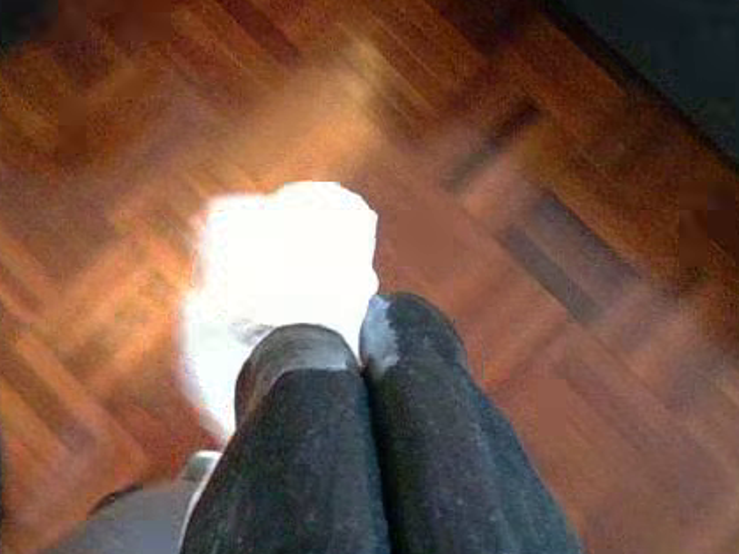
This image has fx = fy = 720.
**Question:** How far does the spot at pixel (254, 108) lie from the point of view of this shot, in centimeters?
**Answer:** Around 69.0 centimeters.

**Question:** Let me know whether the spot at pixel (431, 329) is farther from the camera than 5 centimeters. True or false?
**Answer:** True.

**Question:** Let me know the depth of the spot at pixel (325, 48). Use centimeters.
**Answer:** Around 70.0 centimeters.

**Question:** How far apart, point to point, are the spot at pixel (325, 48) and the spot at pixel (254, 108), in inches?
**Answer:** Around 3.6 inches.

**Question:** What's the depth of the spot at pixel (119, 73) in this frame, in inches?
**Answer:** Around 26.9 inches.

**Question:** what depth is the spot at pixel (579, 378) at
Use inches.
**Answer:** Around 27.2 inches.

